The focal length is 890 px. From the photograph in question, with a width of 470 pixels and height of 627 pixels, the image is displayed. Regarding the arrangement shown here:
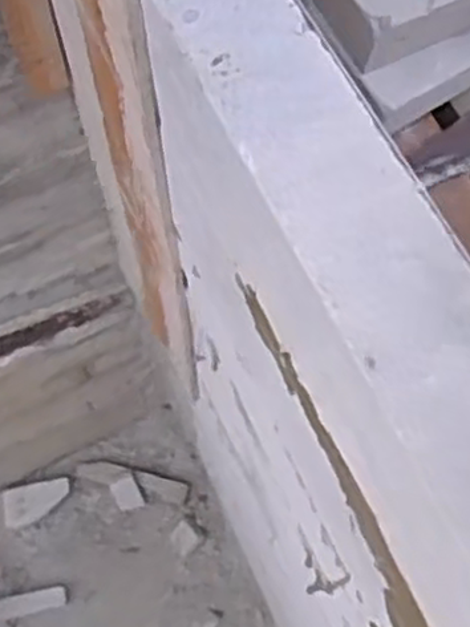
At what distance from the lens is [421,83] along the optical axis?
3.242 feet

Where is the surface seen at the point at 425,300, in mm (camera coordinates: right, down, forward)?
(93, -8, 444)

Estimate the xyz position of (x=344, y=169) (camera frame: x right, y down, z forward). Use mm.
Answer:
(58, -76, 465)

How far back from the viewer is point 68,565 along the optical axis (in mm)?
2759

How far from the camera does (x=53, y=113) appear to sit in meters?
1.184

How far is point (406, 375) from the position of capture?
0.431 meters

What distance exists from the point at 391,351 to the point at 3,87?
2.580 ft

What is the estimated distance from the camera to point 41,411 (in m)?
2.482

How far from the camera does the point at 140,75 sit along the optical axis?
628mm

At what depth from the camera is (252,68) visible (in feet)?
1.596

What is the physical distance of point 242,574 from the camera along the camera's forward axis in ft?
9.124

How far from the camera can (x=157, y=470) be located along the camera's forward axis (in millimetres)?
2807

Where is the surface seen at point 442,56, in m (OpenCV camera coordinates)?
(0.239, -0.294, 0.993)

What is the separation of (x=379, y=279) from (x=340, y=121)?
0.091 m
